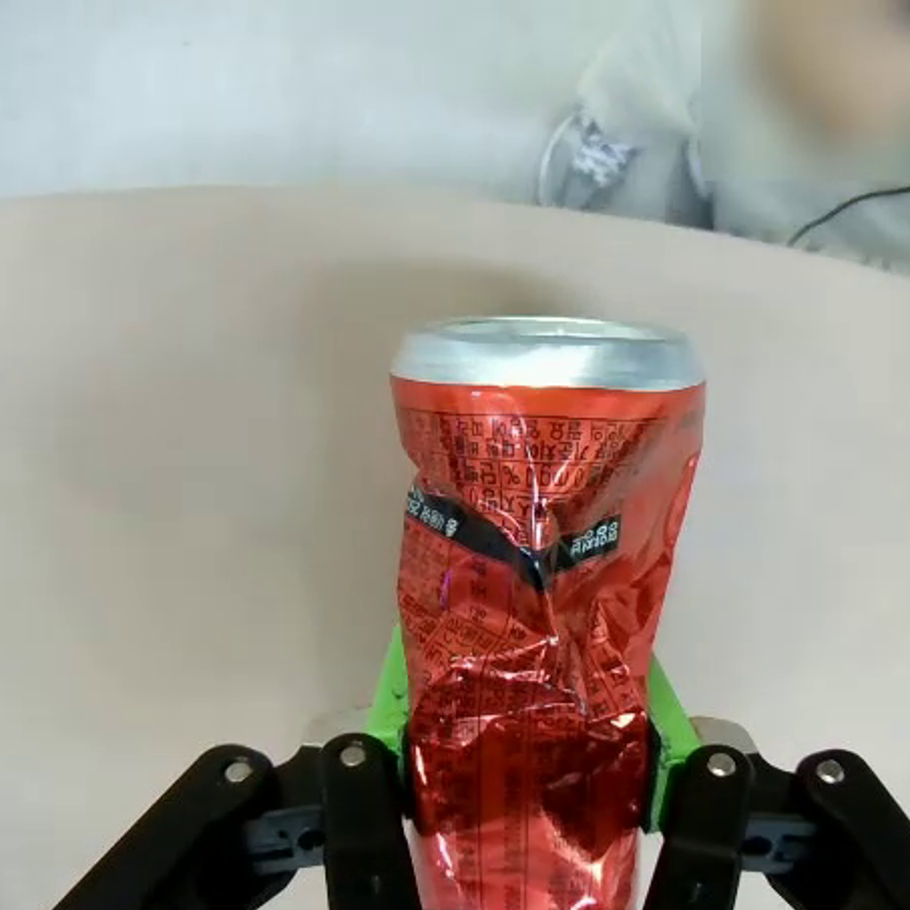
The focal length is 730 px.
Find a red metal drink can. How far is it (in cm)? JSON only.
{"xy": [549, 430], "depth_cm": 10.7}
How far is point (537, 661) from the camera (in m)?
0.110
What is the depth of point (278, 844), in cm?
9.9
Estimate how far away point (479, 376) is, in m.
0.108
